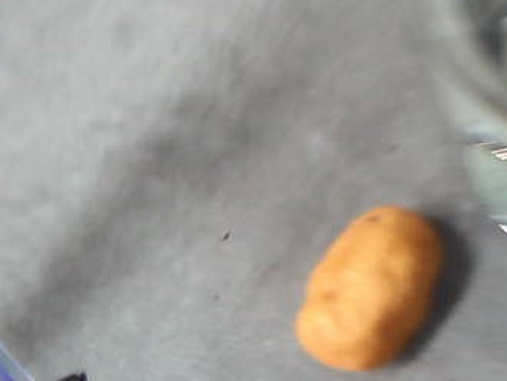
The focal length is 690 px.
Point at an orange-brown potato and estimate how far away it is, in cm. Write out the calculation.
Location: (371, 284)
Endpoints: (321, 362), (424, 218)
Size in the image = √((424 − 321)² + (362 − 218)²) = 177 px
True size ≈ 9.2 cm
Depth = focal length × true size ÷ size in the image = 690 × 9.2 ÷ 177 = 35.9 cm
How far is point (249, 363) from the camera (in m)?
0.406
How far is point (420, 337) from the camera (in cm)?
37.3
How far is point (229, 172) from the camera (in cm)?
46.9
